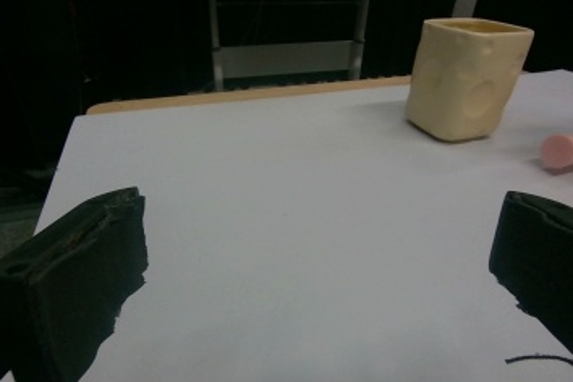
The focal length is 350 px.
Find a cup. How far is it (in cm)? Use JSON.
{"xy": [466, 75], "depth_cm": 33.0}
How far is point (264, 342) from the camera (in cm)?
17.9
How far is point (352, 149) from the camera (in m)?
0.355
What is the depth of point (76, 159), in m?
0.326
